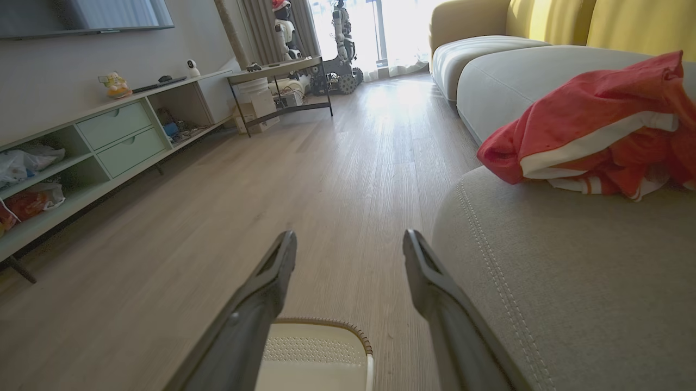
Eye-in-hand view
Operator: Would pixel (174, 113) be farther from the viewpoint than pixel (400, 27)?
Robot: no
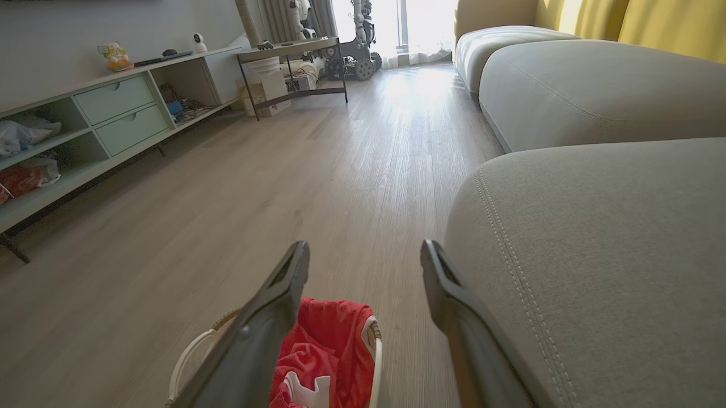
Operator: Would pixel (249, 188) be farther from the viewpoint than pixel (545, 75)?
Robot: yes
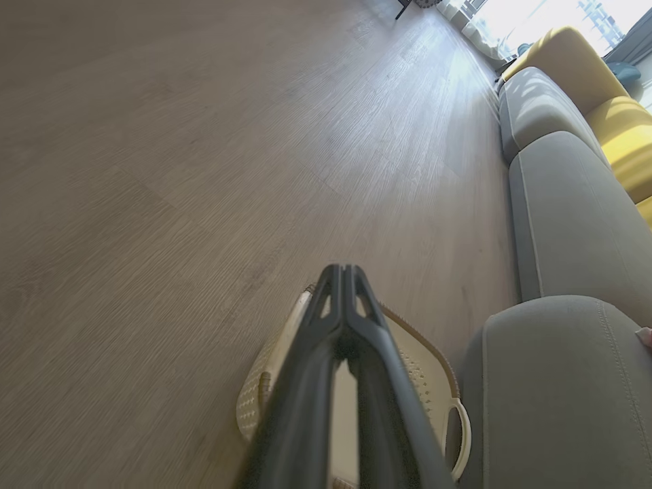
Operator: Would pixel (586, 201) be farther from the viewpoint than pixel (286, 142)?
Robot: yes
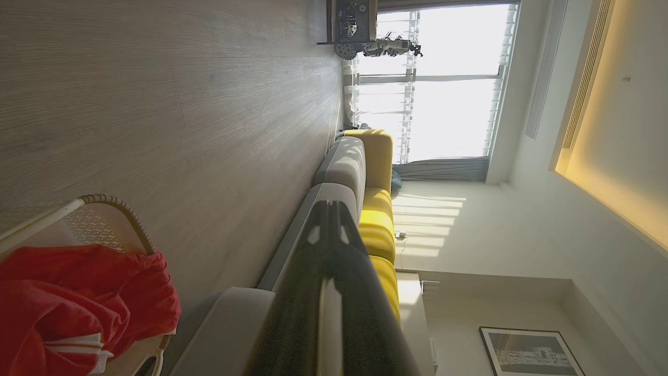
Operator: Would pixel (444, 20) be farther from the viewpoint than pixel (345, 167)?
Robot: yes
